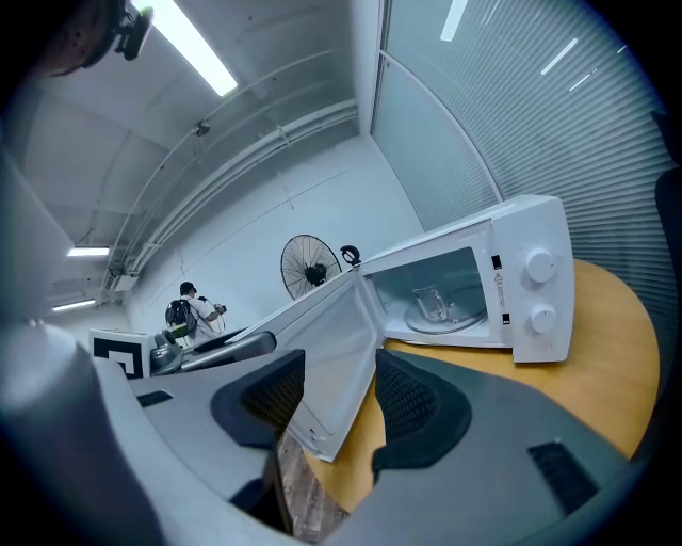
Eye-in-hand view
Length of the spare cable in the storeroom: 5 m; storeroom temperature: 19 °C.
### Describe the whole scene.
A gripper with dark textured fingers is in front of an open white microwave on a rounded wooden table, with a clear glass item inside. Behind it are a large black fan, a pale wall and a person wearing a cap and a backpack. Long bright lights hang from the ceiling, and a ribbed translucent panel stands on the right.

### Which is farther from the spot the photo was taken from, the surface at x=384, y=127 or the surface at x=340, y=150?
The surface at x=340, y=150.

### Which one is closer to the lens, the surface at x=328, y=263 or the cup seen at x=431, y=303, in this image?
The cup seen at x=431, y=303.

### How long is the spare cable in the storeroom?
5 m

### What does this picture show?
A fisheye view past a gripper's two dark fingers shows an open white appliance with two knobs on a wooden table.

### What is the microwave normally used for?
Heating food and drinks

